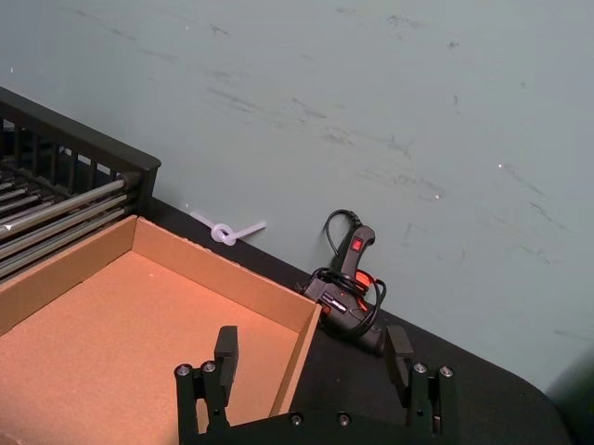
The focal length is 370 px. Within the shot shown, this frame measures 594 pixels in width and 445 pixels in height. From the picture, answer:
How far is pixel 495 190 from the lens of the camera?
351 mm

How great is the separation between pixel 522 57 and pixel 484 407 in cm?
32.2

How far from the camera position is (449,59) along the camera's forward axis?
32.4 cm

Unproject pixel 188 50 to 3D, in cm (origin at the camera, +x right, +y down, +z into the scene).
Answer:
(-11.9, -19.2, 39.2)

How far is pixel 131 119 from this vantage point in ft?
1.459

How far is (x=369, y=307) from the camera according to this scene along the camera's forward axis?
0.379m

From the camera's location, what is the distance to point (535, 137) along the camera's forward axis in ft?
1.069

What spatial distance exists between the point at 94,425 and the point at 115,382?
0.100 ft

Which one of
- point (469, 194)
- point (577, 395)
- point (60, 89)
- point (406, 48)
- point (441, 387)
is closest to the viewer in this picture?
point (441, 387)

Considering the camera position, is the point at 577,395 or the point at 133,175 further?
the point at 577,395

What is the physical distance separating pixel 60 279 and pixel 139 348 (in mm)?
82

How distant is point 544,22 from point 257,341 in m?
0.359

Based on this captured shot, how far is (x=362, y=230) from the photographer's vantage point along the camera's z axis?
38.5cm

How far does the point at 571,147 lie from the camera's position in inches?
12.63

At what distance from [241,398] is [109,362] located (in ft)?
0.319

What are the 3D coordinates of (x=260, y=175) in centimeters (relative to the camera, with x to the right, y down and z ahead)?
(-4.5, -6.0, 41.9)

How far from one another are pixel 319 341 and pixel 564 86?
12.23 inches

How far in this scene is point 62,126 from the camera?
352mm

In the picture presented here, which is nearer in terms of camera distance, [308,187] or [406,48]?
[406,48]

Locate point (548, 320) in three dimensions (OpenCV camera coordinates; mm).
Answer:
(262, 97, 380)

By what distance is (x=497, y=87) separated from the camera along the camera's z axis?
0.321m

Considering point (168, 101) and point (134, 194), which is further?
point (168, 101)

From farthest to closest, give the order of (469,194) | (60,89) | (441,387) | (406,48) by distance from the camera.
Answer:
(60,89)
(469,194)
(406,48)
(441,387)
